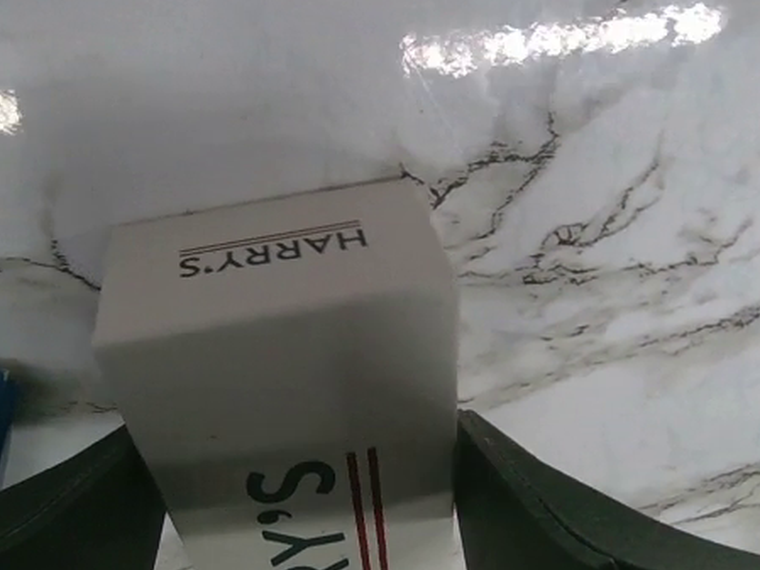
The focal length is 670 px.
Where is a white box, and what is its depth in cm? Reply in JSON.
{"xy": [276, 334], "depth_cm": 10.1}
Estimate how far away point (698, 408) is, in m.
0.187
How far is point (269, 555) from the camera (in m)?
0.137
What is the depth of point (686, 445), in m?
0.198
